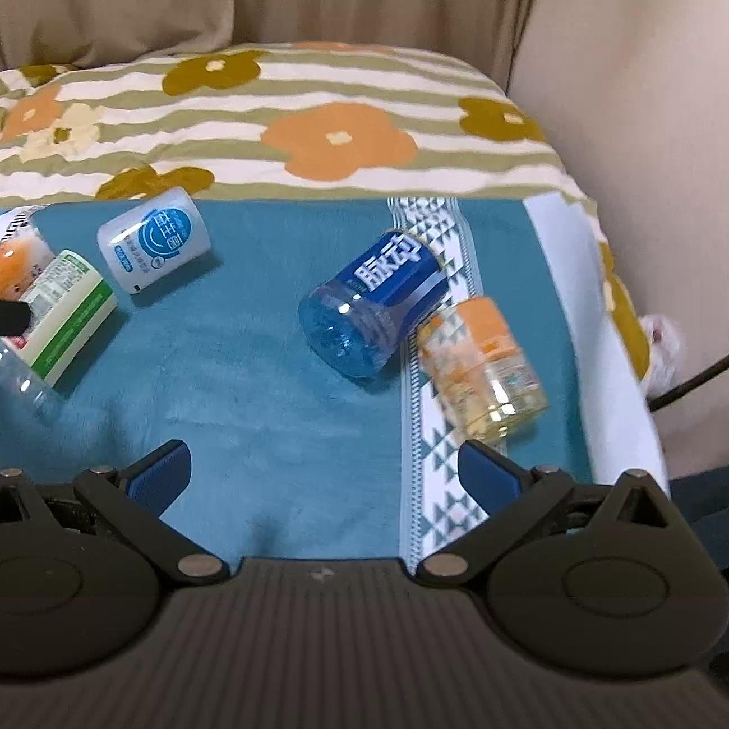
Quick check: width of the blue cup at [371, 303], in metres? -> About 0.055 m
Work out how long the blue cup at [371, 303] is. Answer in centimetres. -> About 9.7 cm
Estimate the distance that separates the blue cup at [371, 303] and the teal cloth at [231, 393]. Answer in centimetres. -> About 10.5 cm
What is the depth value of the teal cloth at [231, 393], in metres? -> About 0.261 m
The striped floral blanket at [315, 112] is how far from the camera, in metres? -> About 0.736 m
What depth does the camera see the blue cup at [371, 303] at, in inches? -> About 8.9 in
